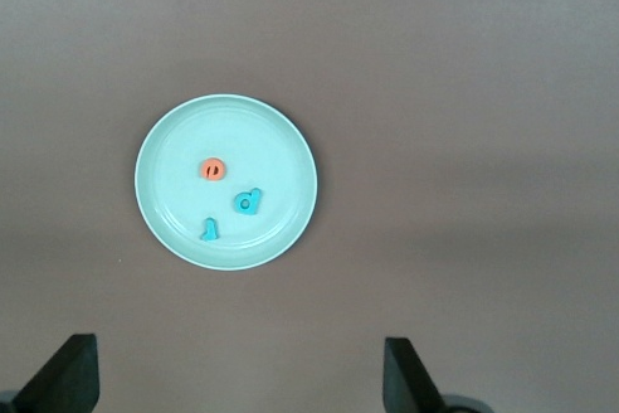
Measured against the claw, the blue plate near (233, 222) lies left.
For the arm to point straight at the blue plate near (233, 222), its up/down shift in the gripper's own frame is 4.6 cm down.
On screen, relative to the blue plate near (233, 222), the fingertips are lower.
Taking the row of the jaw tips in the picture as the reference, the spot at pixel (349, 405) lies below it.
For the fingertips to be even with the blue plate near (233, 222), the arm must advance 39.6 cm.
